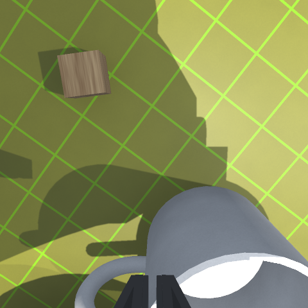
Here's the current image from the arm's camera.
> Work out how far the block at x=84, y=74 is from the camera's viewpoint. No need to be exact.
0.16 m.
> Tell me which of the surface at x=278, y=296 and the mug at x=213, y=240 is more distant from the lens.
The surface at x=278, y=296.
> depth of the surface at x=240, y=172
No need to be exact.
0.19 m.
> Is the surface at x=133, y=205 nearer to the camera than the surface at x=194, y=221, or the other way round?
The surface at x=194, y=221.
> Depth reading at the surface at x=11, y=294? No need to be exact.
0.21 m.
